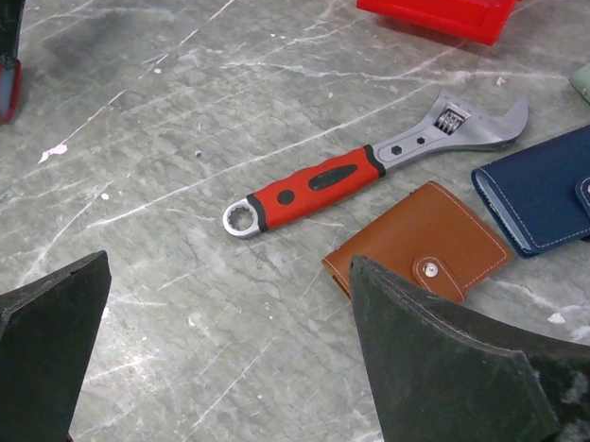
- Measured horizontally, which side edge of the photo is a longer distance from the card holder seen at (556, 191): right or left?
(A) left
(B) right
- (A) left
- Would a sideways shift to the camera's left take the gripper away from or toward the tan-brown leather wallet?
(A) away from
(B) toward
- (A) away from
